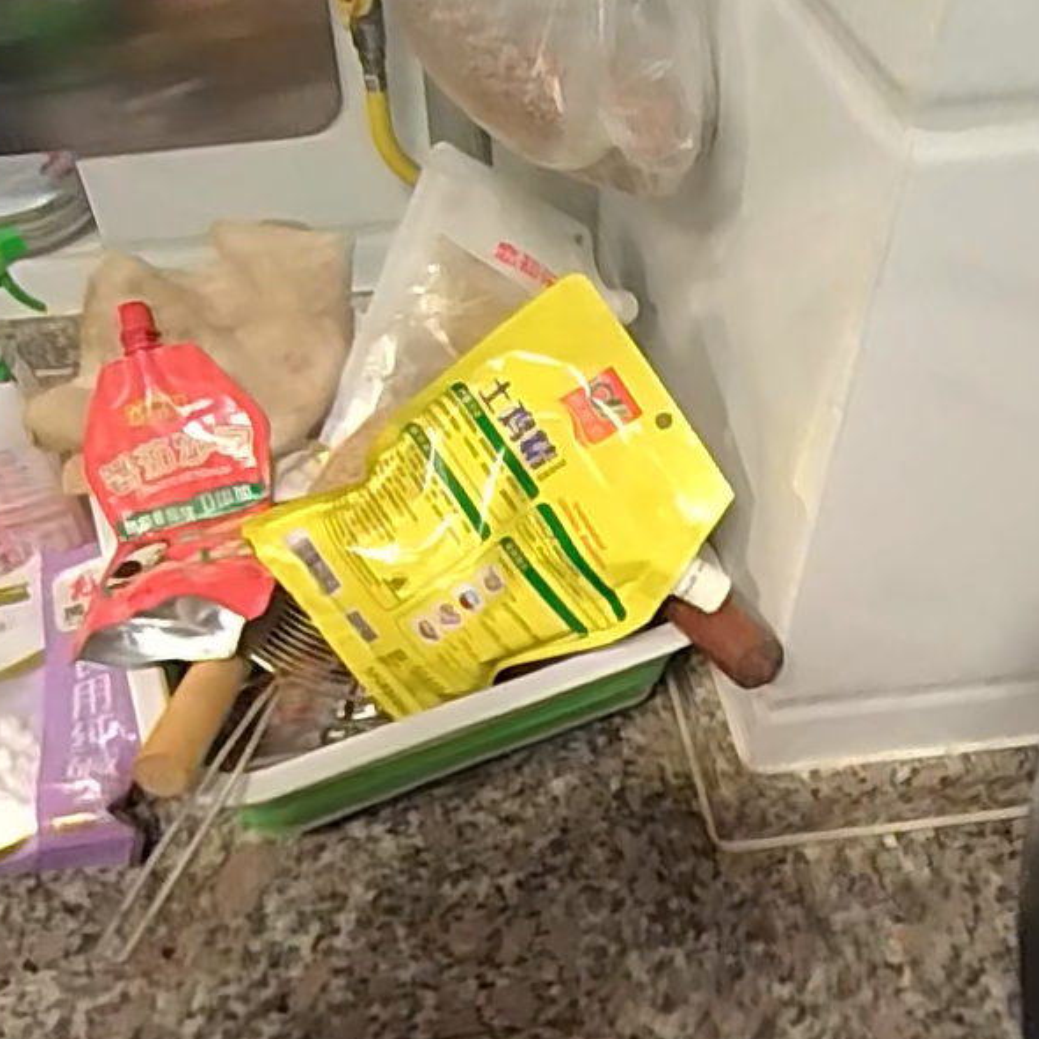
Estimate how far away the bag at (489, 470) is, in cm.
50.7
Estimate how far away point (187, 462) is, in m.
0.529
